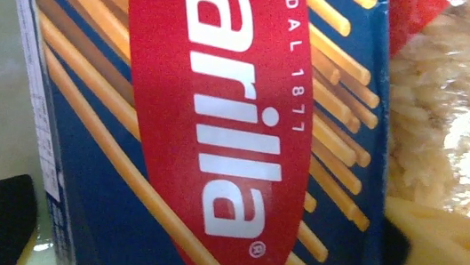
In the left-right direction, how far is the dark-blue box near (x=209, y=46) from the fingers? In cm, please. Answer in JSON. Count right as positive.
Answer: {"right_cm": 0.2}
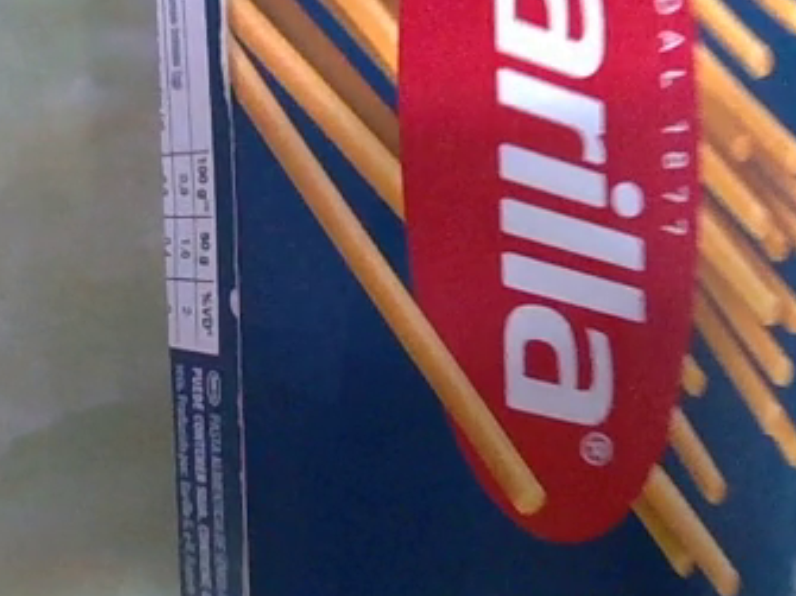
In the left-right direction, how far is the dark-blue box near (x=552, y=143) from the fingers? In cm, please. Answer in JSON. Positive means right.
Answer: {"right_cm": 1.7}
